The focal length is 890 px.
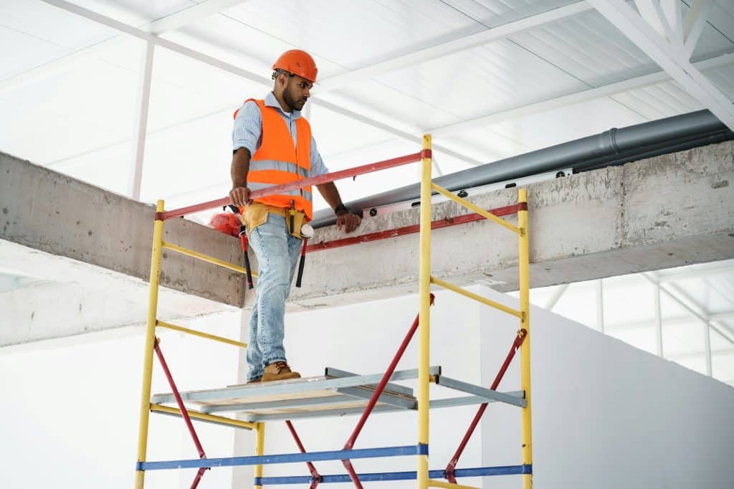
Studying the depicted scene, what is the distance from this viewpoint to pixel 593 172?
23.6 feet

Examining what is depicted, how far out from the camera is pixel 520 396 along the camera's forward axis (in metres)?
6.24

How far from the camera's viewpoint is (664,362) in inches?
512

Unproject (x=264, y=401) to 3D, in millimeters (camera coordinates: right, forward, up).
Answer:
(-754, 6543, -1156)

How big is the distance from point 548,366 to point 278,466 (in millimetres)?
3255

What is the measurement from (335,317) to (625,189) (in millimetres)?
4122

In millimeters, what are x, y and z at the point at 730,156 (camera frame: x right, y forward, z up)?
(2653, 6480, 642)

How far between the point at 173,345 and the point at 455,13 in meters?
5.51

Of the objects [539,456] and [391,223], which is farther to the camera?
[539,456]

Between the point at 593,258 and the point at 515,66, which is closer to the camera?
the point at 593,258

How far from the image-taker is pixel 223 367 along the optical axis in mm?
9547

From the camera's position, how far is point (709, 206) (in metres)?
6.51

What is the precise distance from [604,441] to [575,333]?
1.52m

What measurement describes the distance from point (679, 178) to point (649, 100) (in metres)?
4.88

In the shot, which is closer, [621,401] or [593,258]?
[593,258]

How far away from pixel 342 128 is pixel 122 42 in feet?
11.3

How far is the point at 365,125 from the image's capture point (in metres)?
12.3

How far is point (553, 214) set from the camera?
7.29m

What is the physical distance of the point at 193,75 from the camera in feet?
35.8

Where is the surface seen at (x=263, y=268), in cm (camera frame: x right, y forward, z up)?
(-76, 648, -18)

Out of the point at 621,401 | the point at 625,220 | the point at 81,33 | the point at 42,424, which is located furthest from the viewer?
the point at 42,424

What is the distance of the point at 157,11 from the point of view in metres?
9.25

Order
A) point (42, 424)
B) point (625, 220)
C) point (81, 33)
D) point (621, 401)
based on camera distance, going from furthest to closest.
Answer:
point (42, 424) > point (621, 401) > point (81, 33) > point (625, 220)
